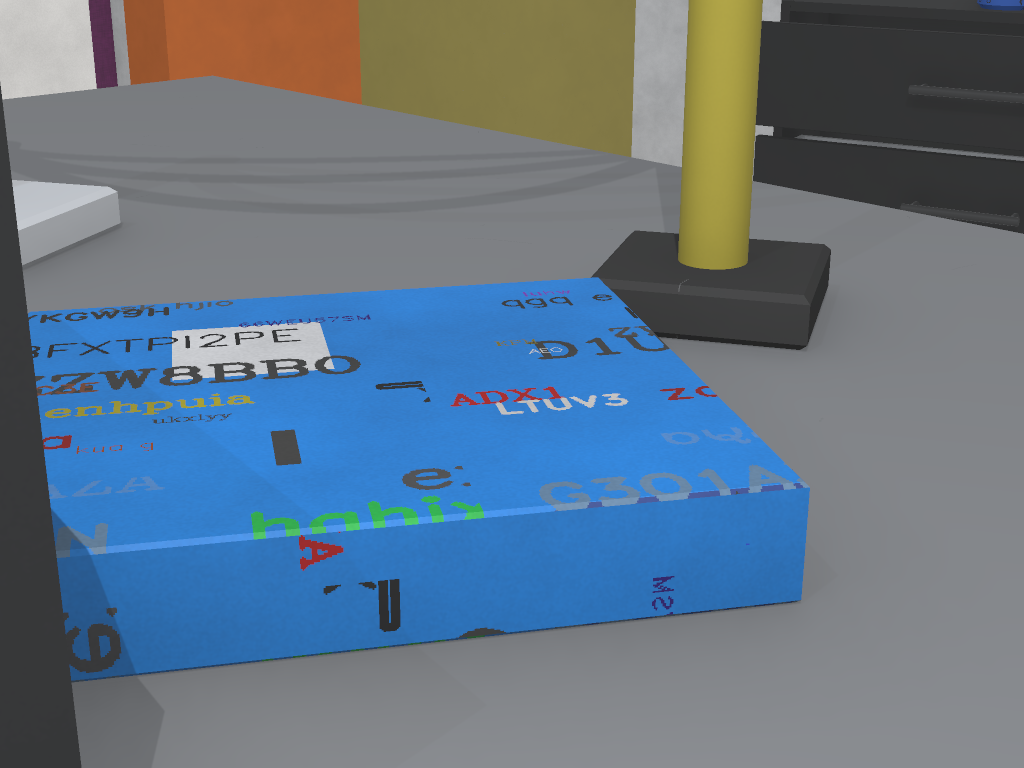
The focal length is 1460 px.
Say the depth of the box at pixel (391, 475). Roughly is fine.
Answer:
25 cm.
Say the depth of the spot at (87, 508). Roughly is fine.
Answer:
23 cm.
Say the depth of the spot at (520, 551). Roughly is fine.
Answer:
24 cm.
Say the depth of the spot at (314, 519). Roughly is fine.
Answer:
23 cm.
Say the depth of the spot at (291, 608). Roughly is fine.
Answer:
23 cm.
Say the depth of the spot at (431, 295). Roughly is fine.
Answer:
35 cm.
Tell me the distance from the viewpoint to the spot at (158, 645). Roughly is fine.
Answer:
23 cm.
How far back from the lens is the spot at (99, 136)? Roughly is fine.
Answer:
67 cm.
